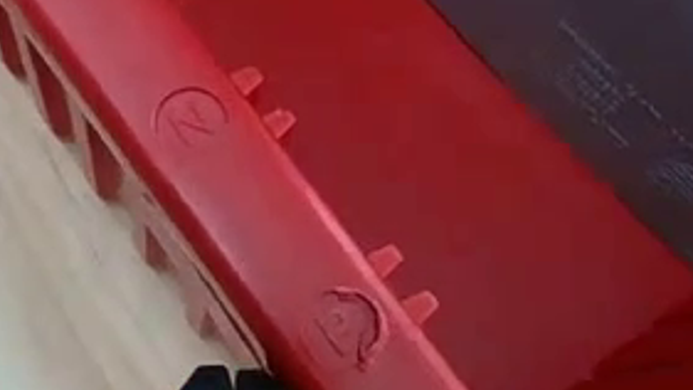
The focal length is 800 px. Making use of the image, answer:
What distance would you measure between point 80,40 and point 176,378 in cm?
20.5

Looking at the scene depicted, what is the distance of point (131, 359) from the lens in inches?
11.10

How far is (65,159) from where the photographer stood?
11.91 inches

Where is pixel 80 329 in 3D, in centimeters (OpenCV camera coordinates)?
(-9.7, 4.9, 28.0)

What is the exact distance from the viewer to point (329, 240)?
0.336ft

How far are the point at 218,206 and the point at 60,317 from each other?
204mm

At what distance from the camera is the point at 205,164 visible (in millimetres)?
101

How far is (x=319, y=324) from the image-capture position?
0.098m

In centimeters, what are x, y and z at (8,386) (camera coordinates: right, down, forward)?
(-11.9, 6.7, 26.4)

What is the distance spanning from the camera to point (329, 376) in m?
0.097

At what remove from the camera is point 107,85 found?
0.101m

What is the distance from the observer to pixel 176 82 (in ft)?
0.340

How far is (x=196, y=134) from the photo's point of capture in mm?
102

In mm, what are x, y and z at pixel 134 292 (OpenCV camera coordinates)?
(-79, 36, 292)
